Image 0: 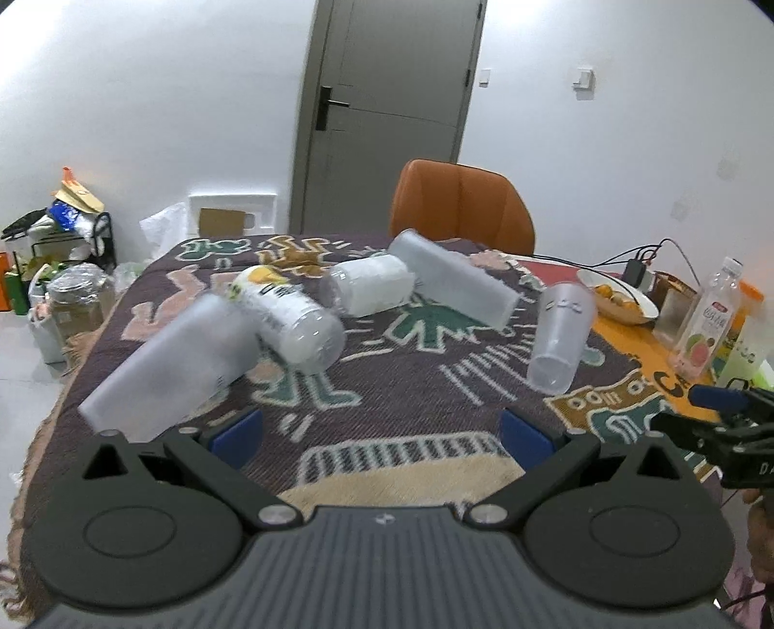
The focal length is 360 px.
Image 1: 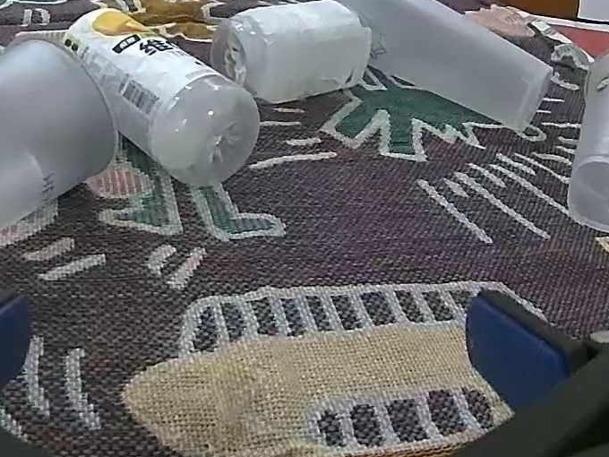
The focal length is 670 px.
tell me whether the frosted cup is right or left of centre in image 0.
Right.
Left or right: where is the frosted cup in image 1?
Left.
